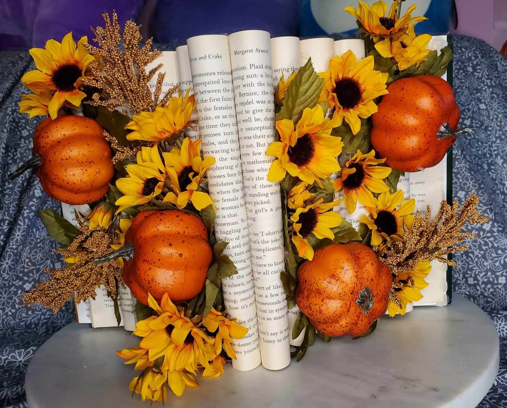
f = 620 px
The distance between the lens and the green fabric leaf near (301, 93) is 44.4 cm.
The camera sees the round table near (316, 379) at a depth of 45.9 cm.
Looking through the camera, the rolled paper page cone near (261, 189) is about 45.1 cm away.
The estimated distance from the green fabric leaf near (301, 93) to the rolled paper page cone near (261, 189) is 7.4 cm.
